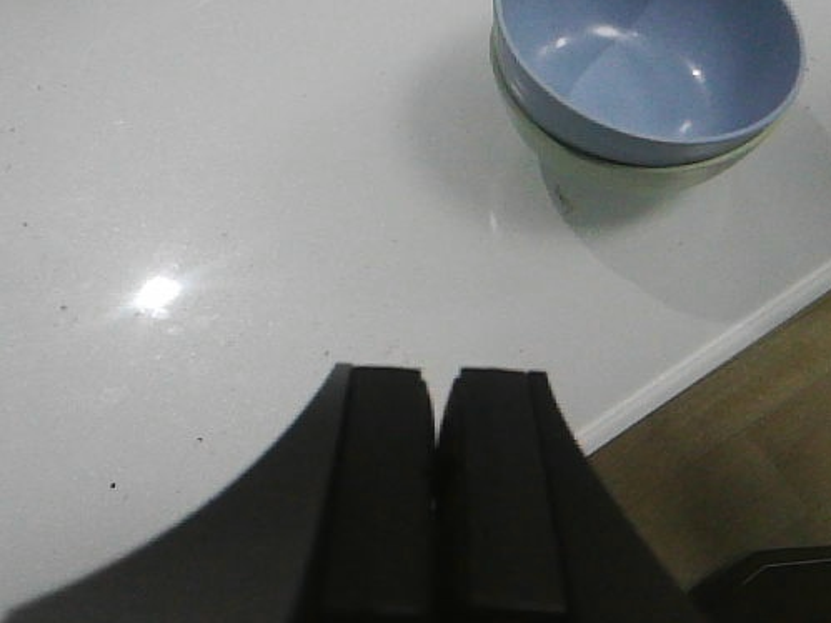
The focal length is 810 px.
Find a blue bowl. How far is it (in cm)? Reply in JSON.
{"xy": [648, 47], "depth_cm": 40.4}
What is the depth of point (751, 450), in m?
1.069
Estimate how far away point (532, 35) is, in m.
0.385
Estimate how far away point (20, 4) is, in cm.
46.0
